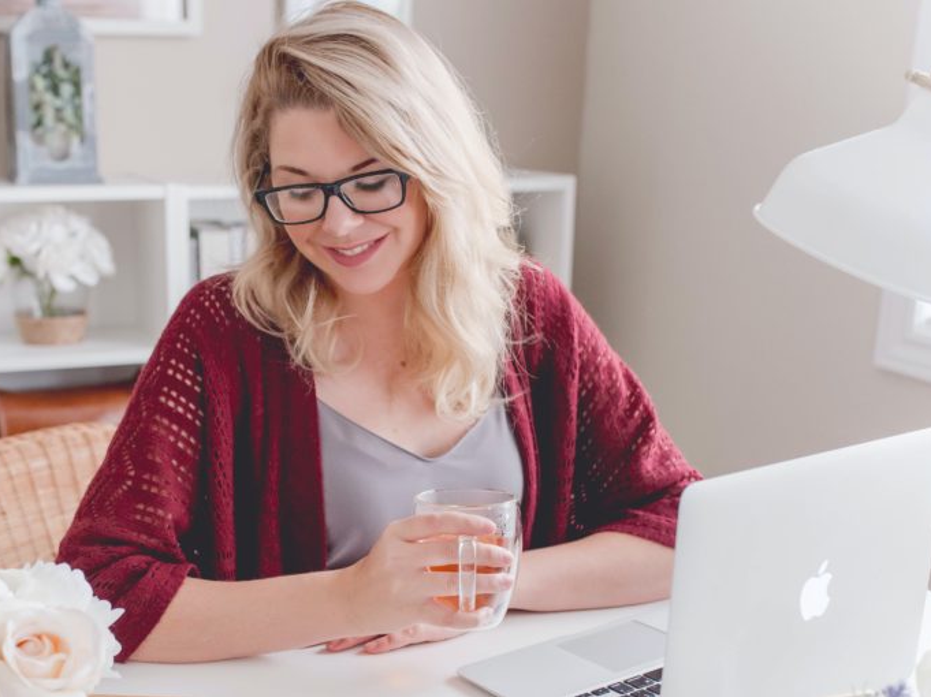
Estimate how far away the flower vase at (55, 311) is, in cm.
260.4
